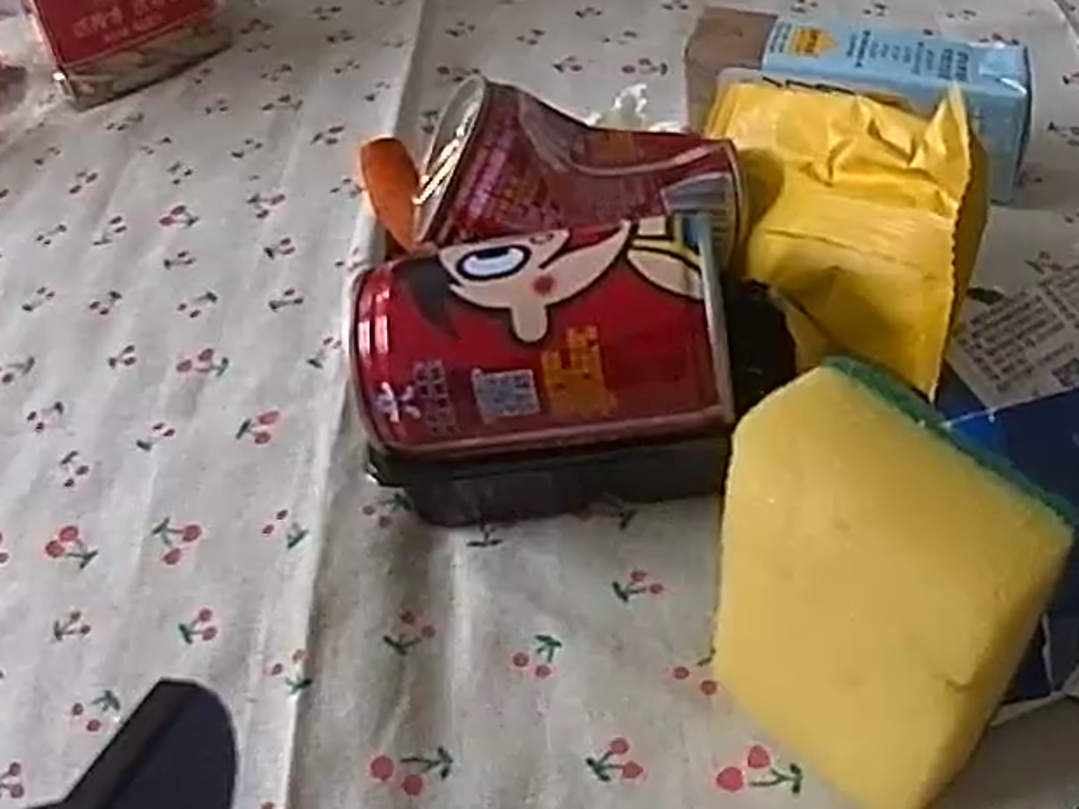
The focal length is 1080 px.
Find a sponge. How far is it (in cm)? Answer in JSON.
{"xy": [886, 565], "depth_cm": 17.4}
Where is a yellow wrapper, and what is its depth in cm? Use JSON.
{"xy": [867, 196], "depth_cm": 26.4}
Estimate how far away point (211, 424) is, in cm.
29.7
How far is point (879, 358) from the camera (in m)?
0.256
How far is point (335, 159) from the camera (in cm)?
38.6
